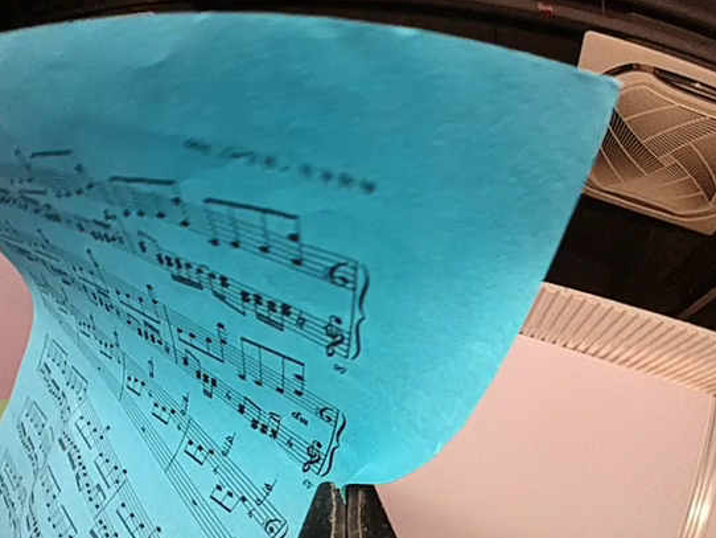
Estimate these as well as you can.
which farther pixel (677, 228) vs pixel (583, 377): pixel (677, 228)
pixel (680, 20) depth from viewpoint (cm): 114.8
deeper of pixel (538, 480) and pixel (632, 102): pixel (632, 102)
